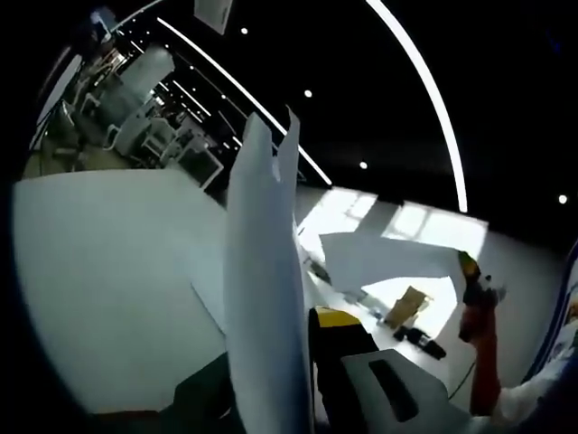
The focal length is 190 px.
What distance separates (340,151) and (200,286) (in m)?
3.755

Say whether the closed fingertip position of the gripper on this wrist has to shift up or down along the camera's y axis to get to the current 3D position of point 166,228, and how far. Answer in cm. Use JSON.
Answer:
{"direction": "up", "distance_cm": 3.4}

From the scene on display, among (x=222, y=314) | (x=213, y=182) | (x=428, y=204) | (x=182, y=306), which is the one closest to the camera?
(x=182, y=306)

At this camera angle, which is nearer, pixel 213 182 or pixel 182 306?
pixel 182 306

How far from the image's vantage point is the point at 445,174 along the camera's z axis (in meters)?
2.136

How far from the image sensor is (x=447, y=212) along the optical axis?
8.235 feet

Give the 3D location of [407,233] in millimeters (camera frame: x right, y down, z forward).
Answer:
(1667, 262, 2826)

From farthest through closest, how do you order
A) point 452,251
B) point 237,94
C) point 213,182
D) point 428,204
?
point 237,94 → point 428,204 → point 213,182 → point 452,251

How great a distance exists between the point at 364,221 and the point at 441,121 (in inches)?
99.80

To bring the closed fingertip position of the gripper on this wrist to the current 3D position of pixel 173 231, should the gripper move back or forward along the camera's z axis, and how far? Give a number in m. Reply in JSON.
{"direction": "forward", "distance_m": 0.132}

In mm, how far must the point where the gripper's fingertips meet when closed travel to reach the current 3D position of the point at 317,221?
4462

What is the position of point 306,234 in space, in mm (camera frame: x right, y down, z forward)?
(0, 398, 4518)

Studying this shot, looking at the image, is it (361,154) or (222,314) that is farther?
(361,154)

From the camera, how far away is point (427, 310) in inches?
72.93

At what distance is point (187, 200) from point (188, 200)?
12 millimetres

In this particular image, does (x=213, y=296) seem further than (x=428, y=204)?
No

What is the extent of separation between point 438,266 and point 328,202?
4.609m

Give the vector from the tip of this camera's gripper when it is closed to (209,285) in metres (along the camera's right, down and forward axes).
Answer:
(-0.123, 0.036, 0.087)

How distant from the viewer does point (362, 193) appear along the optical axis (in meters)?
4.227

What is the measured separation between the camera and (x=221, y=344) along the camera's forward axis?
0.425 ft

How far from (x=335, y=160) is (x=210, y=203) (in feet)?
11.799

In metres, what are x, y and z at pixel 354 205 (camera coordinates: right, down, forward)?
(1.056, -0.267, 4.118)

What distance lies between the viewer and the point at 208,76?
3626 millimetres

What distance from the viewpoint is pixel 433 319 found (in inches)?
67.51

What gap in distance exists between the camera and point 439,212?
2.630m

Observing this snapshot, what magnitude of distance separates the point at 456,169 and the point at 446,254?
6.597 feet

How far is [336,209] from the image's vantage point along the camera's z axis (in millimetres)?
4442
